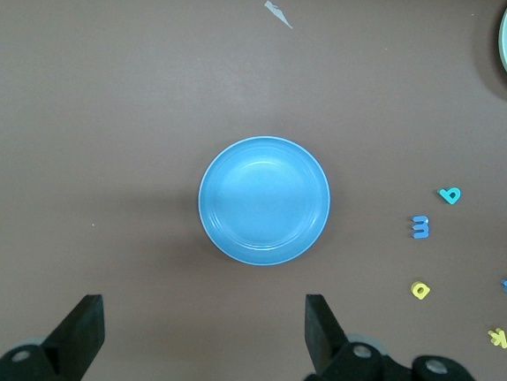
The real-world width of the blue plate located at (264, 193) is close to 19.7 centimeters.
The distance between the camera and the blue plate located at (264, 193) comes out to 53.2 centimeters.
